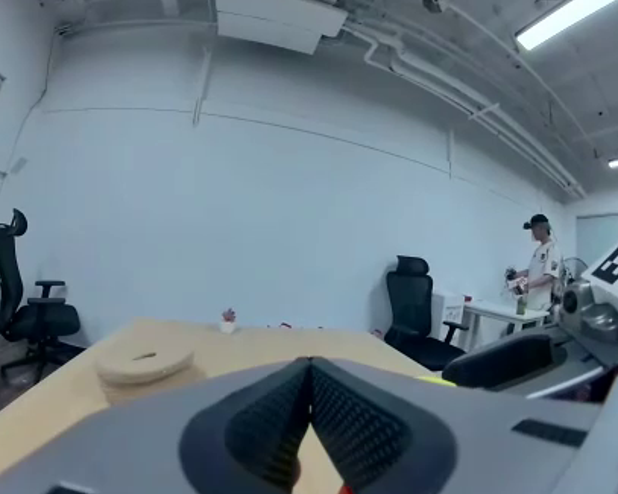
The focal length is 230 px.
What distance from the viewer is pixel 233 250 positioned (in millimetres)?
1668

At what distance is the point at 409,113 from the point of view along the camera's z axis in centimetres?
214.3

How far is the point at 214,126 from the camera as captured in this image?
164.5 cm

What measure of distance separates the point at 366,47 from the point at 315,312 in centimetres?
271.1

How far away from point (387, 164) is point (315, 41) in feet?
4.171

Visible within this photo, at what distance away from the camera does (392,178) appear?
204.7 centimetres

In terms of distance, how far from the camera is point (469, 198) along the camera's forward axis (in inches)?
91.60

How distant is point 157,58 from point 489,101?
321.4 cm

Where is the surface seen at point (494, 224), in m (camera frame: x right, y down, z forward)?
(2.343, -0.286, 2.445)

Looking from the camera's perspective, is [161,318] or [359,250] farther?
[359,250]

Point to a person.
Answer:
[535,263]

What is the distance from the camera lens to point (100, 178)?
138.7 centimetres

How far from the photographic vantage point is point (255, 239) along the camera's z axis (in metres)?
1.714

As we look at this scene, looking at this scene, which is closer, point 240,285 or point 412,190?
point 240,285

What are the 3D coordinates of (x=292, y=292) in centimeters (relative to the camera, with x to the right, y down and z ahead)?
(-13.2, 36.2, 178.4)

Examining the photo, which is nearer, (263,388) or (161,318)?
(263,388)

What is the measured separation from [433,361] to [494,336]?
2001 mm

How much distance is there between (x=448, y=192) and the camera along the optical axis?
88.06 inches
